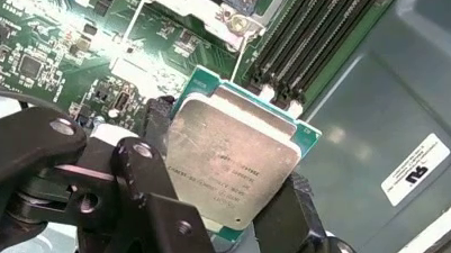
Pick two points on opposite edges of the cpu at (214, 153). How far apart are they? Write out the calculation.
Physical span: about 4.2 cm
Edge pixels: (169, 128), (278, 188)
Apparent span = sqrt((278 - 169)^2 + (188 - 128)^2) = 124 px
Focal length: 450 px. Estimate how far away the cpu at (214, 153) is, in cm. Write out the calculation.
Depth = focal length * physical span / apparent span = 450 * 4.2 / 124 = 15.2 cm
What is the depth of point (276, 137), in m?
0.144
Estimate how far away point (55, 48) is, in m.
0.264
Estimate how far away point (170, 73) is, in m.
0.271
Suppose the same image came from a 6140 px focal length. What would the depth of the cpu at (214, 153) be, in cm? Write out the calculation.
Depth = focal length * physical span / apparent span = 6140 * 4.2 / 124 = 208.0 cm
